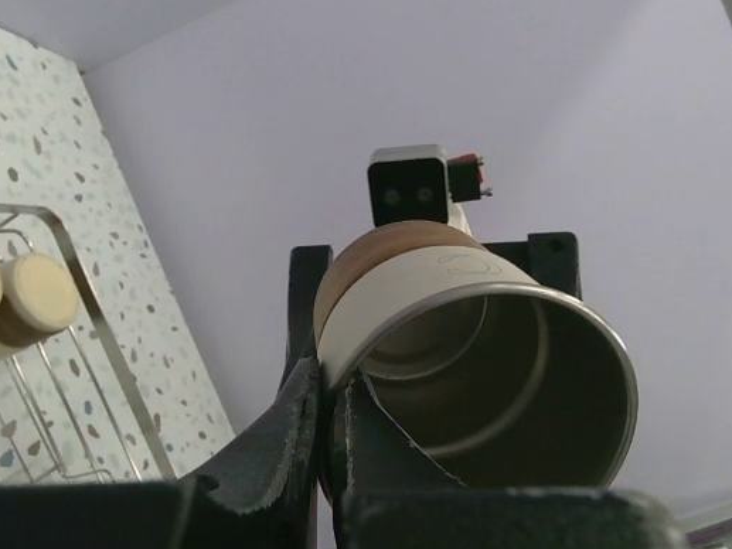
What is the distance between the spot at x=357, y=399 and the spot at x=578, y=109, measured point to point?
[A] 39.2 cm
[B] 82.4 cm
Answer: B
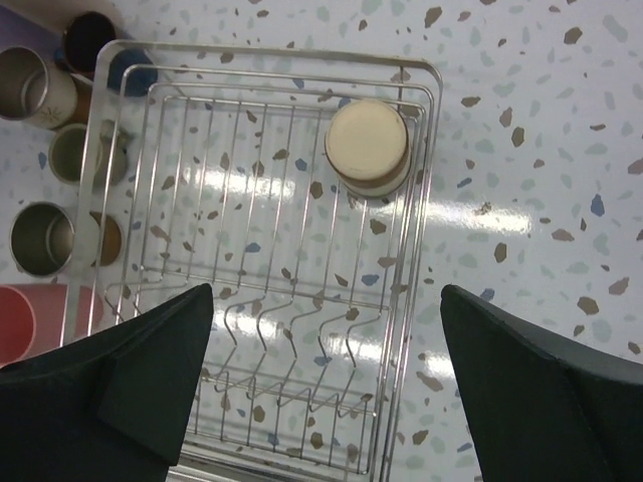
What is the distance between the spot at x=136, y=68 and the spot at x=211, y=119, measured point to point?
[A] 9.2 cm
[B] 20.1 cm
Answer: A
